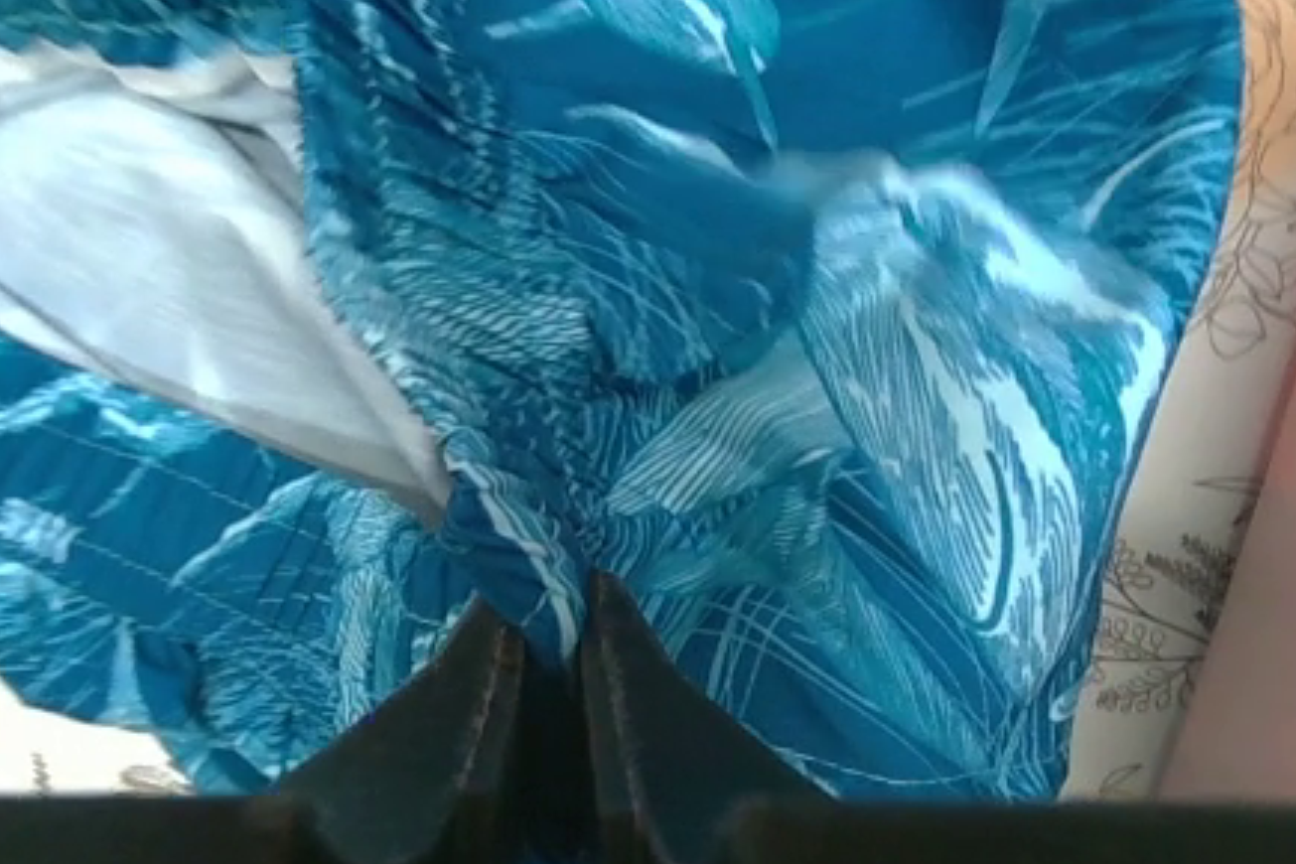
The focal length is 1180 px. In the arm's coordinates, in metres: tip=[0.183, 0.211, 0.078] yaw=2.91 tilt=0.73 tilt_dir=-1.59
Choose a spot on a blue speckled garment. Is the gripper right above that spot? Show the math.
Blue speckled garment: at (767, 111)
Spot straight below the gripper: (556, 601)
Offset right in the image ≈ 0.024 m
Offset up in the image ≈ 0.065 m
Image right, in the arm's axes = (cos(yaw), sin(yaw)) = (cos(2.91), sin(2.91)) = (-0.973, 0.230)
Image up, in the arm's axes = (-sin(yaw), cos(yaw)) = (-0.230, -0.973)
Move = offset right × image right + offset up × image up = 0.024 × (-0.973, 0.230) + 0.065 × (-0.230, -0.973) = (-0.038, -0.058) m
Target = tip + move = (0.183, 0.211) + (-0.038, -0.058) = (0.145, 0.153) m
Distance to move = √((-0.038)² + (-0.058)²) = 0.069 m
Lined up (within 0.02 m)? 0.069 ≥ 0.02, so no
